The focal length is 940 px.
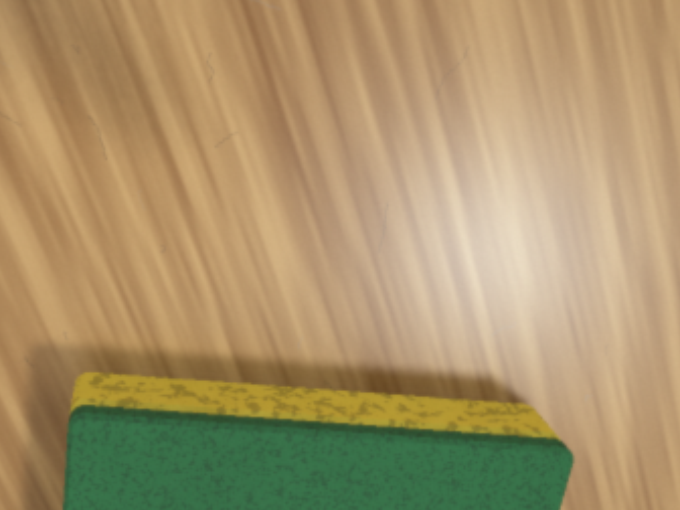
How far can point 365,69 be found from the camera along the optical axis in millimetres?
204

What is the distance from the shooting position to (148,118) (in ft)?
0.648

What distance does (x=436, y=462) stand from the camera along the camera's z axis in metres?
0.208

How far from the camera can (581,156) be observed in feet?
0.720

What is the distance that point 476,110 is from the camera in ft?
0.694

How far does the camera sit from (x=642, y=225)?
0.227 m
